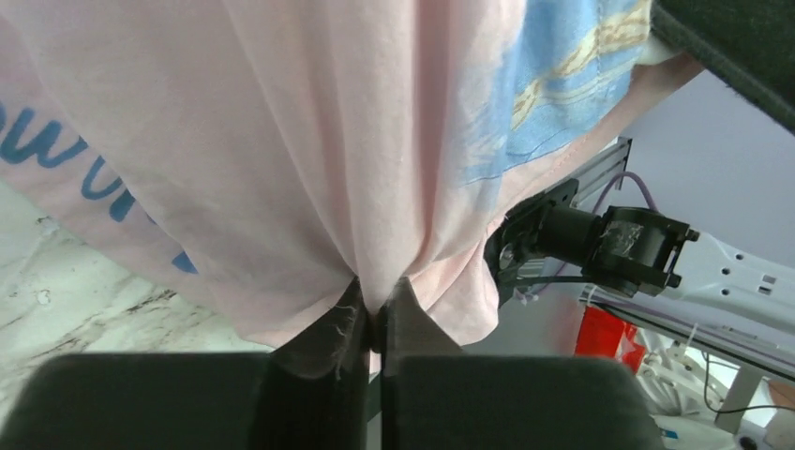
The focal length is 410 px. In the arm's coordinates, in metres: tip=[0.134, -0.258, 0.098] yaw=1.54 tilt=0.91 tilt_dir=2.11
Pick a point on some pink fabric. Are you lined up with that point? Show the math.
Pink fabric: at (170, 88)
Going straight down, the gripper lands at: (260, 218)
Offset right in the image ≈ -0.039 m
Offset up in the image ≈ 0.066 m
Image right, in the arm's axes = (cos(yaw), sin(yaw)) = (cos(1.54), sin(1.54)) = (0.031, 1.000)
Image up, in the arm's axes = (-sin(yaw), cos(yaw)) = (-1.000, 0.031)
Move = offset right * image right + offset up * image up = -0.039 * (0.031, 1.000) + 0.066 * (-1.000, 0.031) = (-0.067, -0.037) m
New position = tip + move = (0.134, -0.258) + (-0.067, -0.037) = (0.067, -0.295) m
Distance to move = sqrt((-0.067)^2 + (-0.037)^2) = 0.077 m
Lined up (within 0.02 m)? 0.077 >= 0.02, so no
